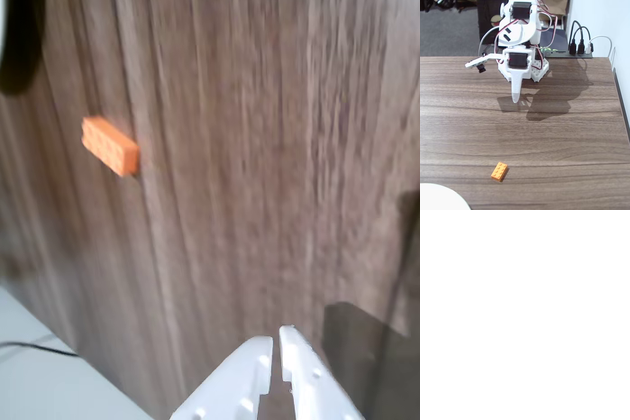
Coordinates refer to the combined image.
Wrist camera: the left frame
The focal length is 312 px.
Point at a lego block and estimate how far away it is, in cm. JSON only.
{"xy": [110, 147], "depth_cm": 16.9}
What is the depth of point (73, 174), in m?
0.228
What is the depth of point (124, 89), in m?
0.163
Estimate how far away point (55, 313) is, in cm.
37.1
